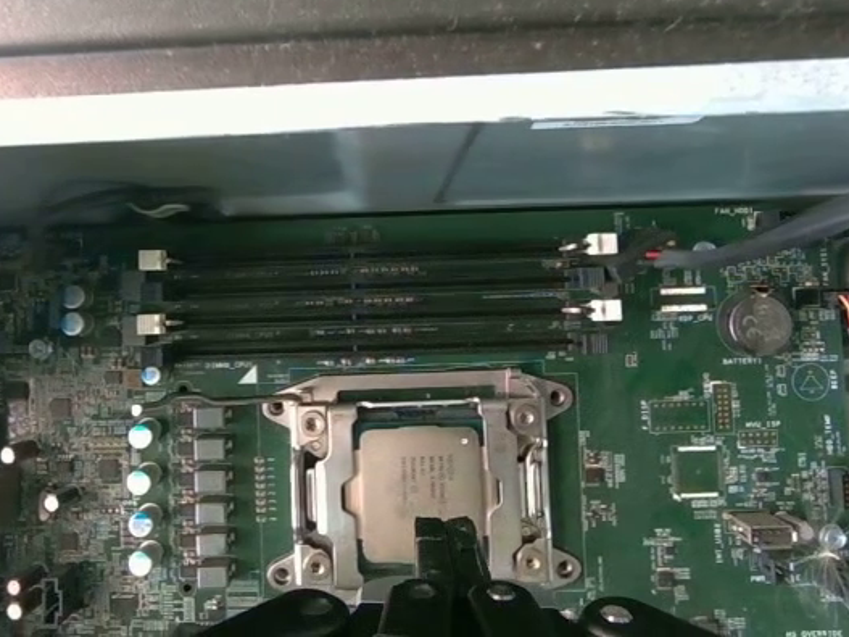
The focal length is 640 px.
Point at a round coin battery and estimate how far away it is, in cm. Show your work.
Location: (754, 320)
Opposite edges: (734, 293), (774, 353)
Apparent size = √((774 − 734)² + (353 − 293)²) = 72 px
True size ≈ 2.3 cm
Depth = focal length × true size / apparent size = 640 × 2.3 / 72 = 20.4 cm
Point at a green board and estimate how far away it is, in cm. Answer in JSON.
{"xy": [687, 413], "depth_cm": 21.2}
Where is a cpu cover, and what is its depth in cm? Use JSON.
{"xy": [413, 389], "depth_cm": 21.4}
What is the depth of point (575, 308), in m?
0.210
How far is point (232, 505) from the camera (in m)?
0.214
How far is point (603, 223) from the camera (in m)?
0.216
